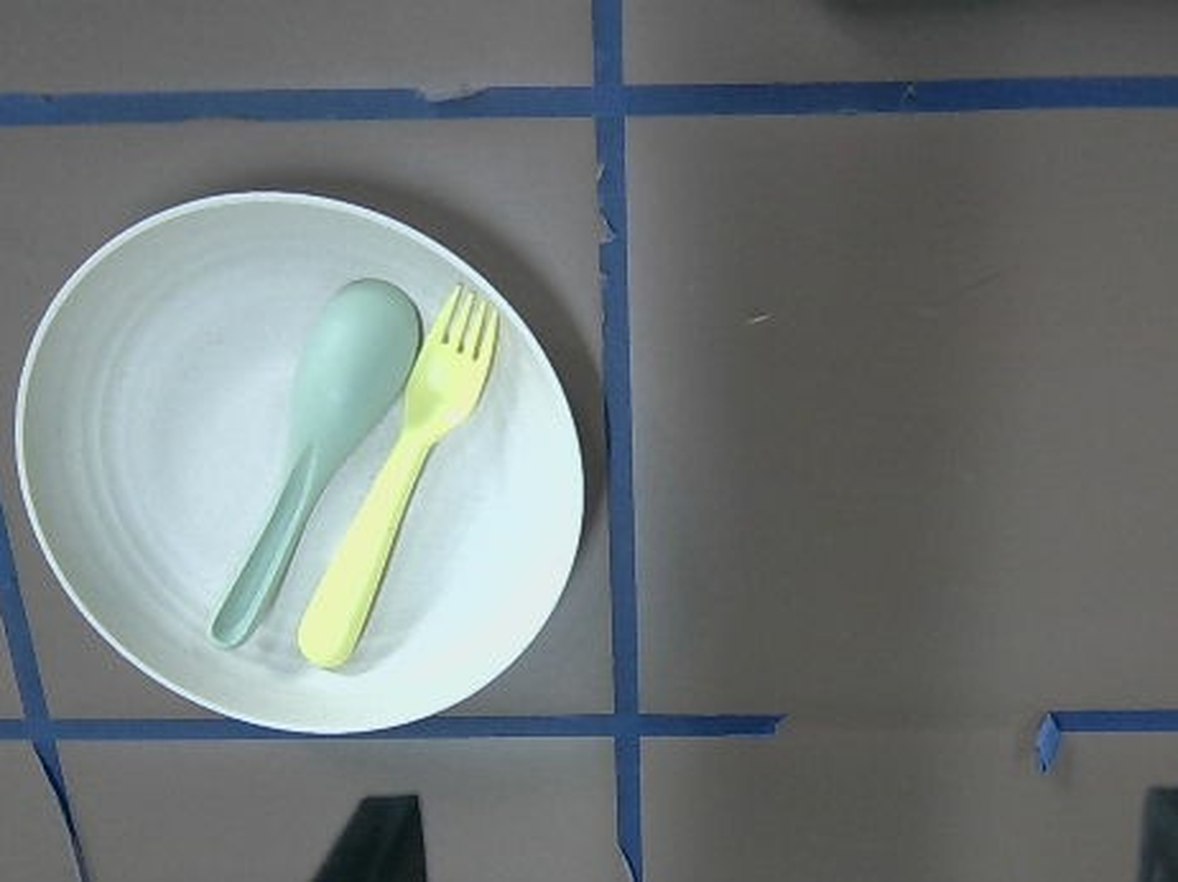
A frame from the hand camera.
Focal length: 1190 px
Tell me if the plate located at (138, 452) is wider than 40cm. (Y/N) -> N
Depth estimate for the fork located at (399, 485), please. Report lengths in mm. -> Its depth is about 431mm.
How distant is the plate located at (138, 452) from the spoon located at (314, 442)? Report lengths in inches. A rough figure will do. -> Just about 3in.
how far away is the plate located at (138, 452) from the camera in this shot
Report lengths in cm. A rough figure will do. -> Somewhere near 43cm.
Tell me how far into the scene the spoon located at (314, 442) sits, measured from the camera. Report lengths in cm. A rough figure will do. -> The camera is 42cm from the spoon located at (314, 442).
